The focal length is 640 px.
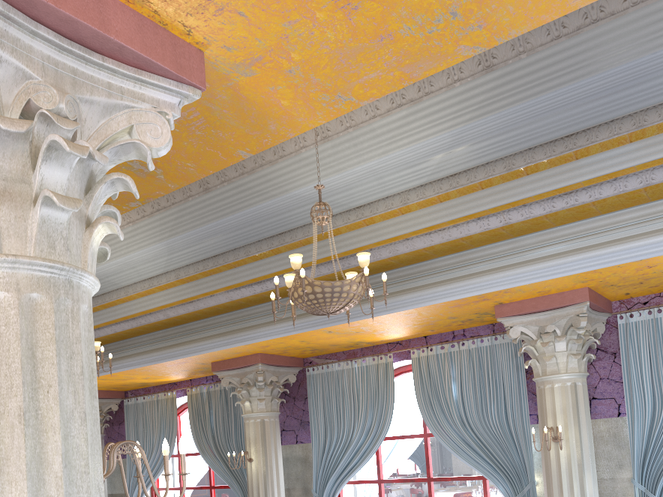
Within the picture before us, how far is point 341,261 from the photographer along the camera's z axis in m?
7.62

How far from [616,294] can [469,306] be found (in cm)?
168

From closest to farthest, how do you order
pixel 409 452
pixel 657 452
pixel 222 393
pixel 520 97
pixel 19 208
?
pixel 19 208, pixel 520 97, pixel 657 452, pixel 409 452, pixel 222 393

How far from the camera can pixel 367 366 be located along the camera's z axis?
9471 mm

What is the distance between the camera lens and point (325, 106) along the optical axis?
317 centimetres

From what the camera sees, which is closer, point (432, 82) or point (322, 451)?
point (432, 82)

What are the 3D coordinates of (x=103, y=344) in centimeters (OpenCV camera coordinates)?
(-391, 161, 1097)

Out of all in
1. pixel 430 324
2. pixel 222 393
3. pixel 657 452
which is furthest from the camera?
pixel 222 393

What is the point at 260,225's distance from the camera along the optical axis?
25.7ft

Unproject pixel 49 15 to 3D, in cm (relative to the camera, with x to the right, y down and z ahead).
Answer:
(-87, -69, 224)

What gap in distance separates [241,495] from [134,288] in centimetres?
395

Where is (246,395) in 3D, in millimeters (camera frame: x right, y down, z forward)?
(-1337, 2251, 9846)

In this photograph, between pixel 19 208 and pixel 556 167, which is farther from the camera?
pixel 556 167

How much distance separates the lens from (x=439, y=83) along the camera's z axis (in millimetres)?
6080

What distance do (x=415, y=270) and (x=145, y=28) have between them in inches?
219

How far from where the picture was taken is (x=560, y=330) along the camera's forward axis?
7245 mm

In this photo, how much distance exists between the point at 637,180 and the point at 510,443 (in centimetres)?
370

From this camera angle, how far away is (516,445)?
793 cm

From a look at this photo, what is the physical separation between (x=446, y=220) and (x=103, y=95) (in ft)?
15.3

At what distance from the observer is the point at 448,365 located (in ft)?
28.6

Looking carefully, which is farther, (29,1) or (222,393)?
(222,393)

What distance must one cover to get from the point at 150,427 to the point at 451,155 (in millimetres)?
8608

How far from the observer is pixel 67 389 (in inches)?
83.1
